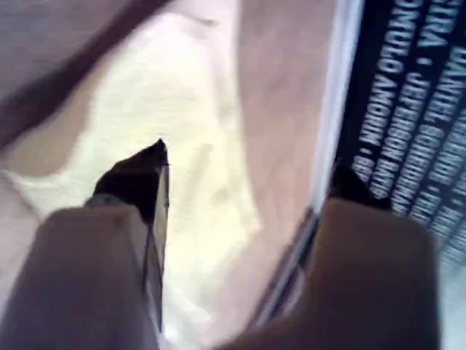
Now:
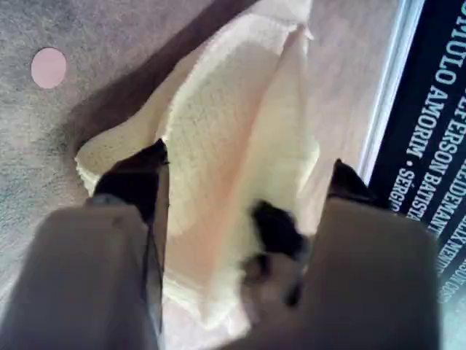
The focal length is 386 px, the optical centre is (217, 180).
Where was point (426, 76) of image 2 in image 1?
[371, 65]
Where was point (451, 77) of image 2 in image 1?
[395, 65]
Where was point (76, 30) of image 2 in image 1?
out of view
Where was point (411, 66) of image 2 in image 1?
[357, 57]
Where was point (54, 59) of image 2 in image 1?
out of view
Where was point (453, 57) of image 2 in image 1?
[394, 47]
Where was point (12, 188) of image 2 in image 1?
out of view
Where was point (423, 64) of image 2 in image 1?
[367, 54]
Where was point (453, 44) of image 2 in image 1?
[392, 34]
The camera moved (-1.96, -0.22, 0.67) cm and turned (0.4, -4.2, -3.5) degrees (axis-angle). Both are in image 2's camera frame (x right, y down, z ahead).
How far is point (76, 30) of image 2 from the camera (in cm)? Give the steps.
Match in image 1: out of view, so can't triangulate
Estimated depth ≈ 11.3 cm
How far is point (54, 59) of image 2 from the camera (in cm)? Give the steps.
Match in image 1: out of view, so can't triangulate
Estimated depth ≈ 11.2 cm
